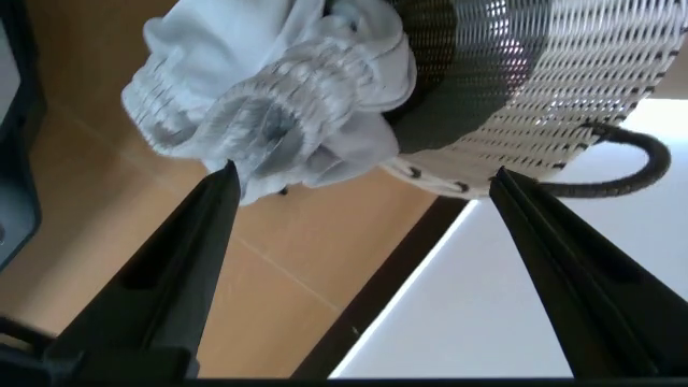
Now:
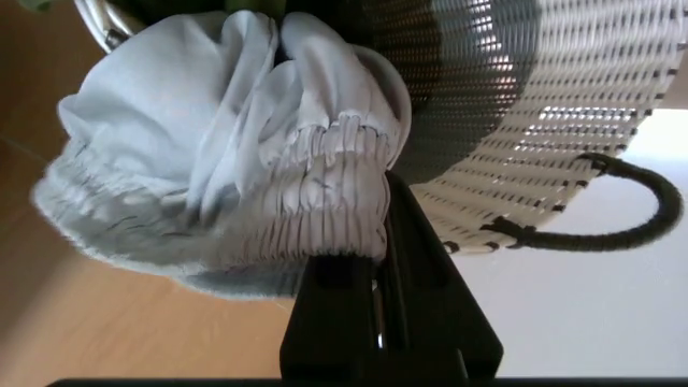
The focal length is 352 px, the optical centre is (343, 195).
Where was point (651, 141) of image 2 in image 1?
[655, 128]
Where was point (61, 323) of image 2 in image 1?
[92, 274]
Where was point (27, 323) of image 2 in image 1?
[62, 272]
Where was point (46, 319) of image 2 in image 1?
[79, 270]
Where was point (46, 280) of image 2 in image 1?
[80, 233]
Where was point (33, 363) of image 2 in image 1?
[67, 310]
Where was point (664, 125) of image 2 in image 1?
[668, 112]
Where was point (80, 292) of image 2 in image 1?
[109, 247]
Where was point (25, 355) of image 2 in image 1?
[60, 302]
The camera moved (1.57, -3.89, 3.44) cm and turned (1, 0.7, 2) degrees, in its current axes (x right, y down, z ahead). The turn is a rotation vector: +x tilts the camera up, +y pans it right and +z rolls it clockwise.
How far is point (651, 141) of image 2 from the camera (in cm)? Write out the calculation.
In image 1: (655, 128)
Lens distortion: small
Corrected for the turn = (655, 128) rotated by (-1, -0.7, -2) degrees = (644, 124)
Shift in y = 124 - 141 = -17 px
Pixels from centre = 124 - 195 = -71 px
Depth = (focal length · move down - pixels from centre · move ahead) / shift = (352 · (-3.89) - (-71) · 3.44) / (-17) = (-1369.28 - (-244.24)) / (-17) = -1125.04 / (-17) = 66.2 cm
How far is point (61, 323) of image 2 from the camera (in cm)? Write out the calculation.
In image 1: (92, 274)
Lens distortion: small
Corrected for the turn = (92, 274) rotated by (-1, -0.7, -2) degrees = (87, 290)
Shift in y = 290 - 323 = -33 px
Pixels from centre = 290 - 195 = 95 px
Depth = (focal length · move down - pixels from centre · move ahead) / shift = (352 · (-3.89) - 95 · 3.44) / (-33) = (-1369.28 - 326.8) / (-33) = -1696.08 / (-33) = 51.4 cm
